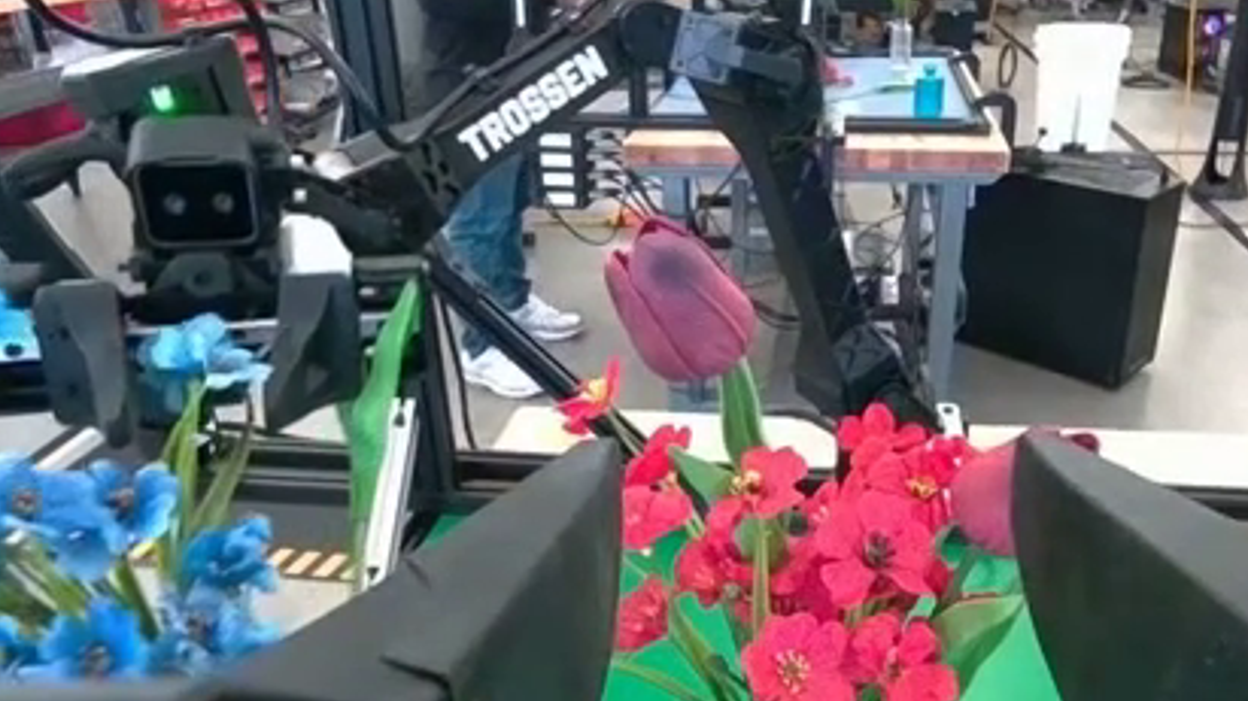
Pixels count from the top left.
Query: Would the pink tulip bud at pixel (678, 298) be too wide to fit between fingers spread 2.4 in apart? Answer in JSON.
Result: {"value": false}
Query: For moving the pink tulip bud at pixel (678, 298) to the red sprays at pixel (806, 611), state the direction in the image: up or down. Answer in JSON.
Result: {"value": "down"}
